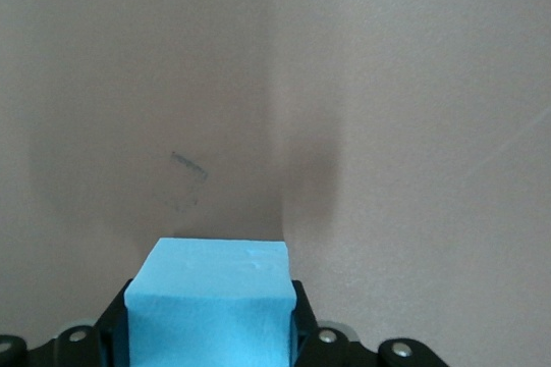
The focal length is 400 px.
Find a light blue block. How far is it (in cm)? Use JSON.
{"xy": [211, 303], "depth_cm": 12.8}
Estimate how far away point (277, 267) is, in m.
0.15
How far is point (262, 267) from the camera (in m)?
0.15
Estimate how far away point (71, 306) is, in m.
0.20
